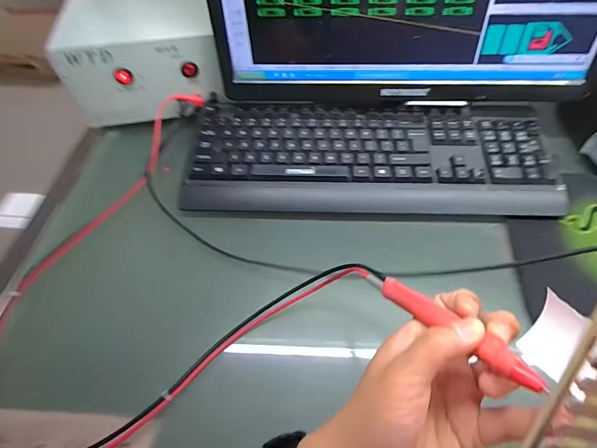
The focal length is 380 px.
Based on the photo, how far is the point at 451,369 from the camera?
22.5 cm

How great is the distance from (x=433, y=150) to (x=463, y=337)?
0.996ft

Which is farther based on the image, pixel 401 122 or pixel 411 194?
pixel 401 122

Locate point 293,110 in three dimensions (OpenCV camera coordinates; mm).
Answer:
(-6, -152, 509)

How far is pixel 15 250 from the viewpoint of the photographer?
1.398 ft

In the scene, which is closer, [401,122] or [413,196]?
[413,196]

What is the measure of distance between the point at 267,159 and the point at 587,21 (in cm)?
37.9

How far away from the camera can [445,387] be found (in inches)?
8.79

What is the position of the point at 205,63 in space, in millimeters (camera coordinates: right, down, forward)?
(-122, -213, 510)

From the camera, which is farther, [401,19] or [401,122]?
[401,122]

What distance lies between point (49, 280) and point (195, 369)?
0.647 feet

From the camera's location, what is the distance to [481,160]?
1.438 ft

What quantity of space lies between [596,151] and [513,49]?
168 mm

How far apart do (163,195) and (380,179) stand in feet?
0.840

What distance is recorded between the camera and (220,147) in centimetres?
47.4

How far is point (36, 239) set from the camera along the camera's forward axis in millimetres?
440

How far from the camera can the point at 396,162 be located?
44.3 centimetres

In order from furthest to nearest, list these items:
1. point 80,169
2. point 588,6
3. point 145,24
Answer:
point 145,24 > point 80,169 > point 588,6

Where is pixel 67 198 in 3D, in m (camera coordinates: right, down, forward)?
(-0.276, -0.031, 0.476)

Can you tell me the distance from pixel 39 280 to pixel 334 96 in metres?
0.441

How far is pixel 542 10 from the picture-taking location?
0.384 m

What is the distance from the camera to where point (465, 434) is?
0.210 m

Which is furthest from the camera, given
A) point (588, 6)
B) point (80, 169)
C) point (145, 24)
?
point (145, 24)
